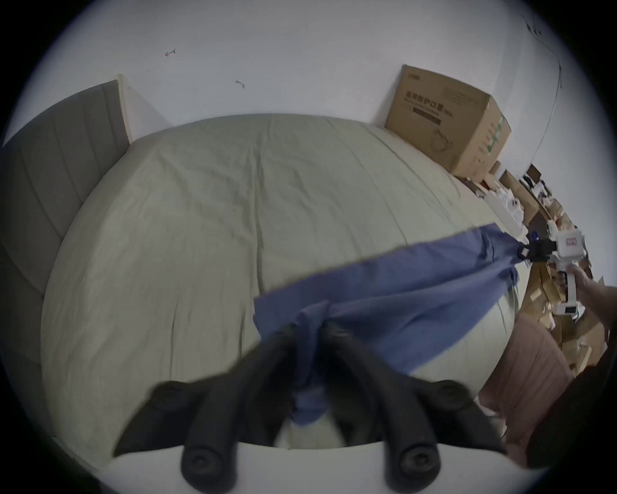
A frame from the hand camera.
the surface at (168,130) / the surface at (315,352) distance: 97.8 cm.
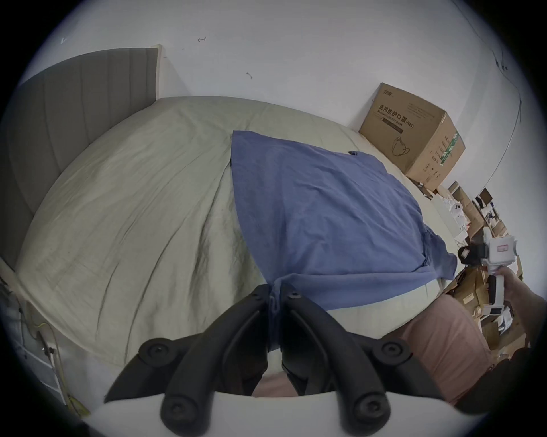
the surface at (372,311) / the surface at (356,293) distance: 4.5 cm.
